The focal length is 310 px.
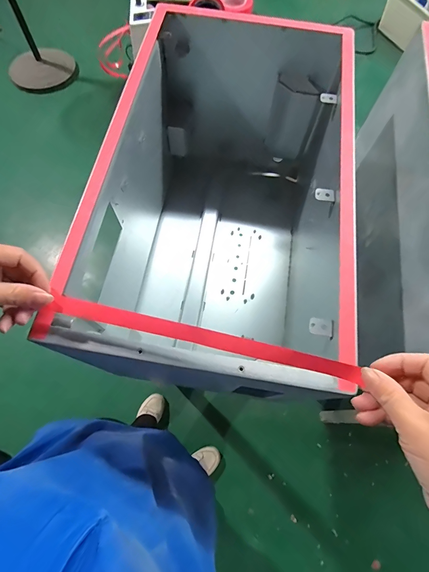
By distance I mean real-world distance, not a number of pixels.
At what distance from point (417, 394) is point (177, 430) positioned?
1.11 metres

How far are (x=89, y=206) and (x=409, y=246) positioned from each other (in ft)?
1.29

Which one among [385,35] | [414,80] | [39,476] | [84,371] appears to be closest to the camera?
[39,476]

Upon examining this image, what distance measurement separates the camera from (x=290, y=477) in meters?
1.16

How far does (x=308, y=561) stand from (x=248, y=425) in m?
0.47

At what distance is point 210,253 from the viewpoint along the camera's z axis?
663 millimetres

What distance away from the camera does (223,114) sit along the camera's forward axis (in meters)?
0.78

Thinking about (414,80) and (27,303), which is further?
(414,80)

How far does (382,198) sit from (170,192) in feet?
1.46

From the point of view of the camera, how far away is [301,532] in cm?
109.9

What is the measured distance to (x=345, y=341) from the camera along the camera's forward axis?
0.30m

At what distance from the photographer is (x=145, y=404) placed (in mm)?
1188

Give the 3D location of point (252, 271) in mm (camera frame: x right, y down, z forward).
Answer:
(81, -31, 658)

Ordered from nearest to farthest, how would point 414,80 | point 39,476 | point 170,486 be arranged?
1. point 39,476
2. point 170,486
3. point 414,80

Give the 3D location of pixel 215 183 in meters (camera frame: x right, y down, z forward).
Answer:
(0.002, -0.241, 0.731)

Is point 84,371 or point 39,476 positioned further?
point 84,371

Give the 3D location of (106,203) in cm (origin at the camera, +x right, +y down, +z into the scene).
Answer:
(-13.5, -10.3, 39.2)

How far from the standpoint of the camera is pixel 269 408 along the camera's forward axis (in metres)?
1.21

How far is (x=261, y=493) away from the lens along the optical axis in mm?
1145

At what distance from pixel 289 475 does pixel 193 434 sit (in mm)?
386

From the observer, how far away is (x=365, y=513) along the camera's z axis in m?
1.09

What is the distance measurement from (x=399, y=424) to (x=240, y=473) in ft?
3.68

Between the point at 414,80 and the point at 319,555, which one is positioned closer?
the point at 414,80
